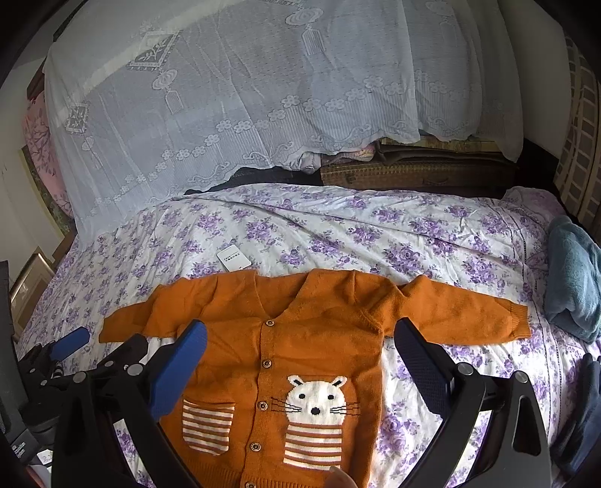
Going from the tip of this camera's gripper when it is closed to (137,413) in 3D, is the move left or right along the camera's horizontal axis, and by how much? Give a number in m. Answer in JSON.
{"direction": "left", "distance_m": 0.051}

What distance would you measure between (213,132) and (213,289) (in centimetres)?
50.8

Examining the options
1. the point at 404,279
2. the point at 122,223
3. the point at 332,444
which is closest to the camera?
the point at 332,444

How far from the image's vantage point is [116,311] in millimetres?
388

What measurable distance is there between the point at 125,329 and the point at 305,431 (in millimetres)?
396

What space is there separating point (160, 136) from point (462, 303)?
0.928 meters

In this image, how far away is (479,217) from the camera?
0.381 m

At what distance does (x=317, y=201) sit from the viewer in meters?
0.511

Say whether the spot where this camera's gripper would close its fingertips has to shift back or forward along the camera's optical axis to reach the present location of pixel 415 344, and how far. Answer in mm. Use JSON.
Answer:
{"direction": "back", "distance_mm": 40}

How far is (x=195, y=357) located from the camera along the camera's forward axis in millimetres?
96

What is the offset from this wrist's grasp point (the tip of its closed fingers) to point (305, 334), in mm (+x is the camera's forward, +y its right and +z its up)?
(169, 1, -71)

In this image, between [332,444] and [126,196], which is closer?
[332,444]

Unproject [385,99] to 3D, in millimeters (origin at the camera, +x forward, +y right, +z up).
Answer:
(474, 214, 406)

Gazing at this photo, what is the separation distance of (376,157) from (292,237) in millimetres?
426

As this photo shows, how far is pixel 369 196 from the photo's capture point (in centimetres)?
49.2

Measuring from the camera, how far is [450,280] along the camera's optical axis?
1.105ft

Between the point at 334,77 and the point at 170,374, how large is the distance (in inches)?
25.88

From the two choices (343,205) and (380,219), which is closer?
(380,219)

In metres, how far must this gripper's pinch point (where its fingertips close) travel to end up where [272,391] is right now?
0.189

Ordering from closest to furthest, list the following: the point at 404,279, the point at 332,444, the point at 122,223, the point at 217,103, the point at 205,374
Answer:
the point at 332,444 < the point at 205,374 < the point at 404,279 < the point at 217,103 < the point at 122,223

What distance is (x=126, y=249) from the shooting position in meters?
0.596

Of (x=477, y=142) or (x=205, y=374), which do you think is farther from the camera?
(x=477, y=142)

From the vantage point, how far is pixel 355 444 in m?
0.195

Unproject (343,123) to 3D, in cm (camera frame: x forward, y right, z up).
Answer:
(55.2, 11.0, 35.9)

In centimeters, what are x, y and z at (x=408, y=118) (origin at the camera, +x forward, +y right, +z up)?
(48.1, 27.4, 35.6)

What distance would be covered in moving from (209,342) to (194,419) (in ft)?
0.417

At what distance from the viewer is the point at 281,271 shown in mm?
431
